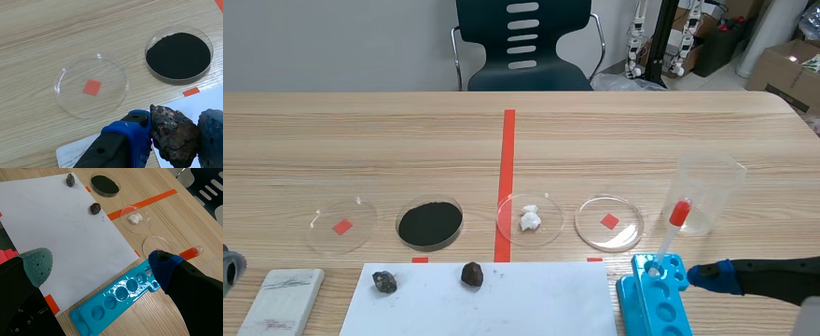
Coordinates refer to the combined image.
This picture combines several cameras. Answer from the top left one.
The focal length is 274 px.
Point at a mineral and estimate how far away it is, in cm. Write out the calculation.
Location: (174, 136)
Edges: (151, 136), (199, 136)
Size in the image = 199 - 151 = 48 px
True size: about 2.4 cm
Depth = focal length * true size / size in the image = 274 * 2.4 / 48 = 13.7 cm
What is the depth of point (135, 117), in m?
0.132
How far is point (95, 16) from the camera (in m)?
0.398
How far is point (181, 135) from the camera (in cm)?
13.3
